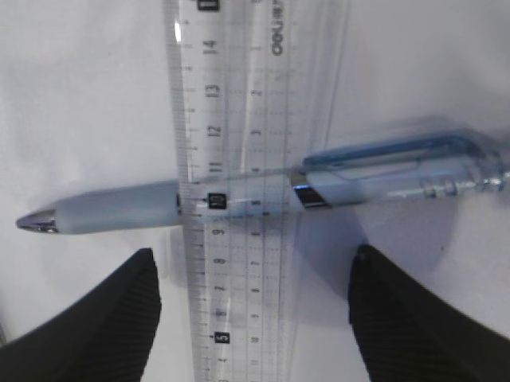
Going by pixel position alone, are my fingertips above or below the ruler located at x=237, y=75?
In the camera image, the fingertips are below the ruler located at x=237, y=75.
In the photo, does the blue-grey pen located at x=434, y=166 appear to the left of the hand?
No
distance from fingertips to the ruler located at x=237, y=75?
55 mm from the fingertips.
